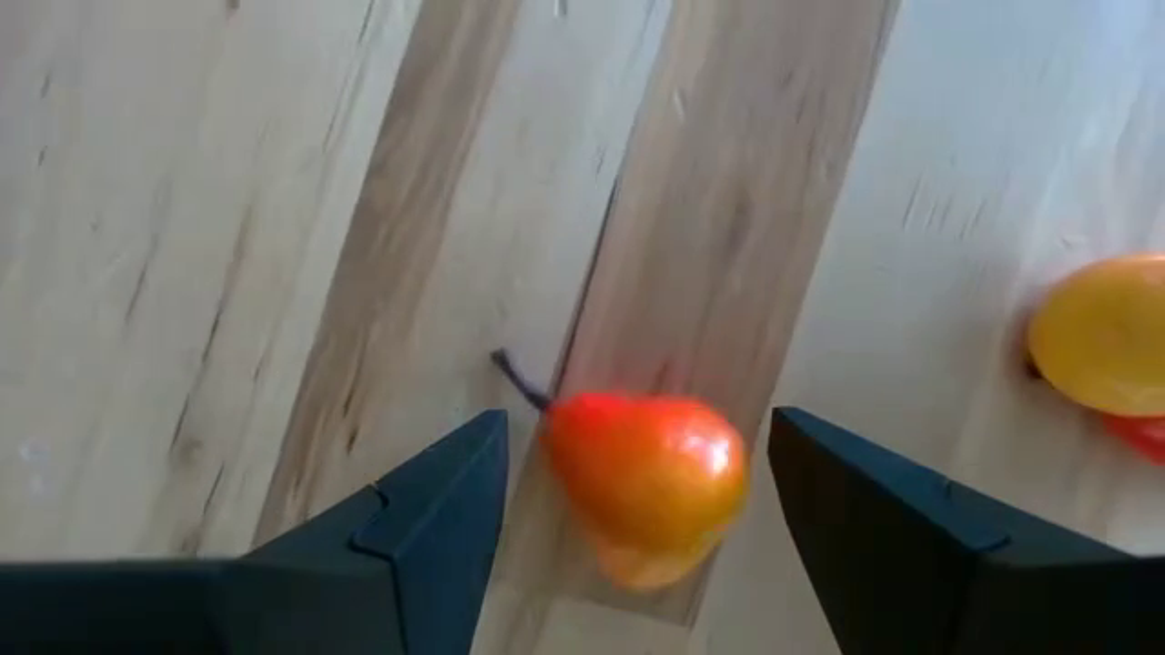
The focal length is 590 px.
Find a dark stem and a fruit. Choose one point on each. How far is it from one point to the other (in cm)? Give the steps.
Dark stem: pixel (536, 397), depth ≈ 11.3 cm
Fruit: pixel (1098, 319), depth ≈ 10.8 cm
Difference in the image plane ≈ 10.5 cm
Depth difference = 11.3 - 10.8 = 0.5 cm
Straight-line distance = √(difference in the image plane² + depth difference²) = √(10.5² + 0.5²) = 10.5 cm
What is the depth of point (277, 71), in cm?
10.4
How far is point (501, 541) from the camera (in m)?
0.11
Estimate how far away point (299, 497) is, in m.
0.11
